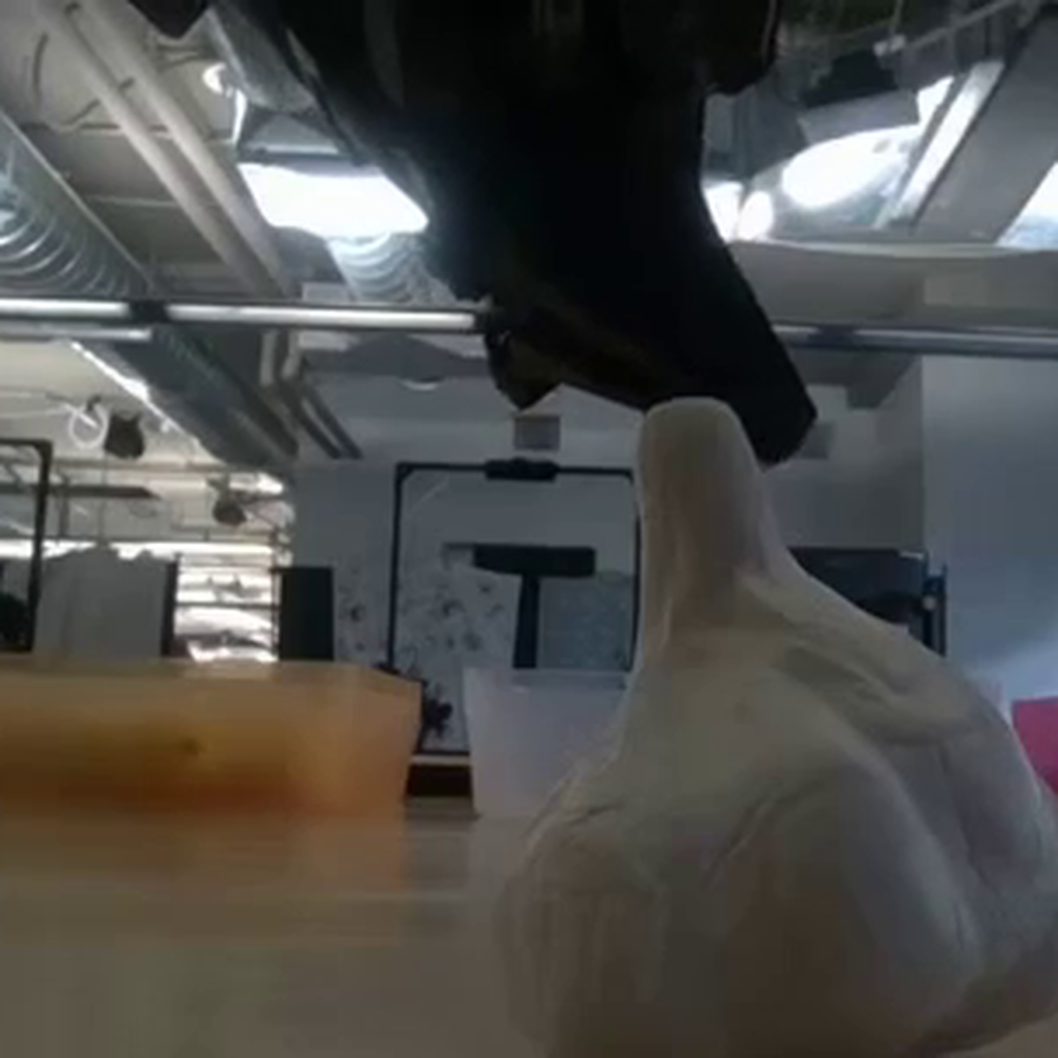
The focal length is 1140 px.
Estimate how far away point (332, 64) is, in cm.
26.5
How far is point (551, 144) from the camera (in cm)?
23.6
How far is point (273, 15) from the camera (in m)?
0.274
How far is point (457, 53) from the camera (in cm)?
18.9
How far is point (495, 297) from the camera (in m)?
0.301
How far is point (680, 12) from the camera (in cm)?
27.4
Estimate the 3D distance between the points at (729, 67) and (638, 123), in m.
0.085
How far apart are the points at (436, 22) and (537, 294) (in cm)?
7.5
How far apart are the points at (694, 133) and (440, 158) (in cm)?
5.7
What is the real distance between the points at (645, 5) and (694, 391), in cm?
9.3
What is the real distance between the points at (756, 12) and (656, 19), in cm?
3.0
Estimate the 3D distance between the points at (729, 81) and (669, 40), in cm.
3.0
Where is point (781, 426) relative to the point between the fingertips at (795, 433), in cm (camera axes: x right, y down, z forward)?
-0.5, 0.0, -1.0
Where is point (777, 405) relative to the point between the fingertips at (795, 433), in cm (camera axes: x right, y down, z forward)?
-0.6, -0.5, -1.1
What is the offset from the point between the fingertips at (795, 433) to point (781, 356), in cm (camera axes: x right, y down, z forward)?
-0.5, -1.5, -1.1
